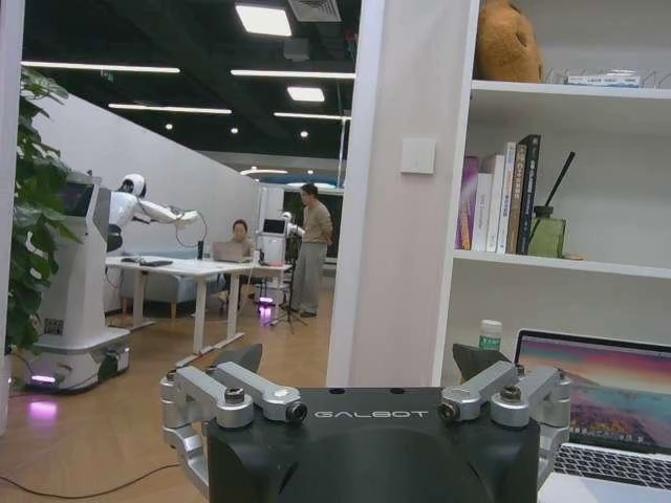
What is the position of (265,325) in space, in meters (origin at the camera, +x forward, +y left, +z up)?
(4.708, 0.794, -0.794)

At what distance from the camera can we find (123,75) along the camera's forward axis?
7.048 m

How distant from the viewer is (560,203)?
1.035 meters

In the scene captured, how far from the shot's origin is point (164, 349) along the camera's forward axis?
346.8 cm

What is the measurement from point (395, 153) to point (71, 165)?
369.7 cm

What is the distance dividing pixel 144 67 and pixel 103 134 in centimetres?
266.4

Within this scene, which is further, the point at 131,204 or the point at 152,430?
the point at 131,204

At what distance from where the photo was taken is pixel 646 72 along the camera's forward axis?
993mm

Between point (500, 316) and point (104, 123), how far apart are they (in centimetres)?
435.3

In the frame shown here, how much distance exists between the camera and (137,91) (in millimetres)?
7031

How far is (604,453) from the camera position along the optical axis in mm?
732

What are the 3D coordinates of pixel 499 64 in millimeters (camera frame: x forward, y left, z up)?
(834, -337, 392)

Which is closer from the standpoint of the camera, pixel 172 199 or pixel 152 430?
pixel 152 430

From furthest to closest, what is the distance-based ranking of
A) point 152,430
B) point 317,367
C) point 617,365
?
point 317,367, point 152,430, point 617,365

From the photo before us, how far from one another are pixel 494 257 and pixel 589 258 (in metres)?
0.370

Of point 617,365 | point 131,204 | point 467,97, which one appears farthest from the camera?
point 131,204

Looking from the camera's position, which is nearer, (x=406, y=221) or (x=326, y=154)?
(x=406, y=221)

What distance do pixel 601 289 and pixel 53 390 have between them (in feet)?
9.309

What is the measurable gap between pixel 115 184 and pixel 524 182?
436.6 centimetres

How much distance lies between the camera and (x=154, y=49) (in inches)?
239.62

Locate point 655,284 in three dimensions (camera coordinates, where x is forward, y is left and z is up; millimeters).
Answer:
(1009, -798, -71)

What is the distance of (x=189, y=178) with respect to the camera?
565.0 cm

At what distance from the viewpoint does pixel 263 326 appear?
464.3 cm
